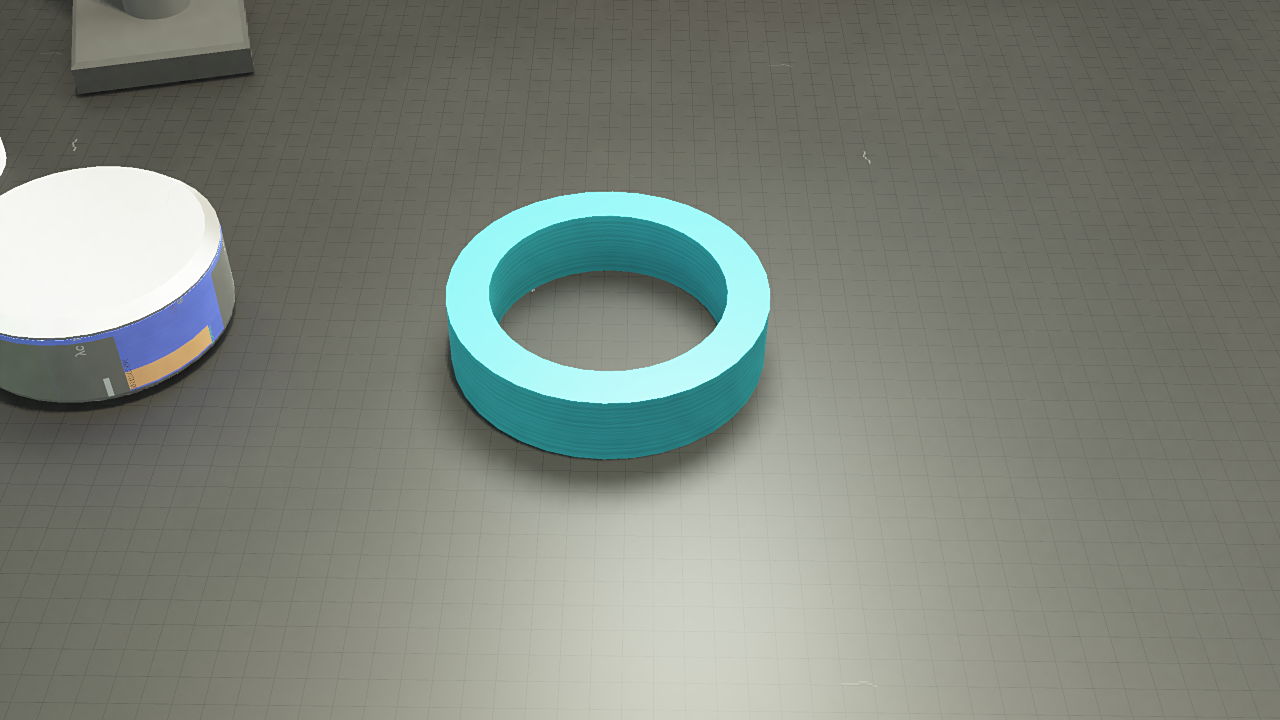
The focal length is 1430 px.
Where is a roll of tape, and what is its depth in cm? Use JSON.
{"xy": [611, 398], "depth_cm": 41.8}
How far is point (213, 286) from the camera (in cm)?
45.3
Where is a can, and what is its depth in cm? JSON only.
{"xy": [107, 283], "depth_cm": 43.5}
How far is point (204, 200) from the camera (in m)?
0.470
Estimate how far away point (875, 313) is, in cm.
48.4
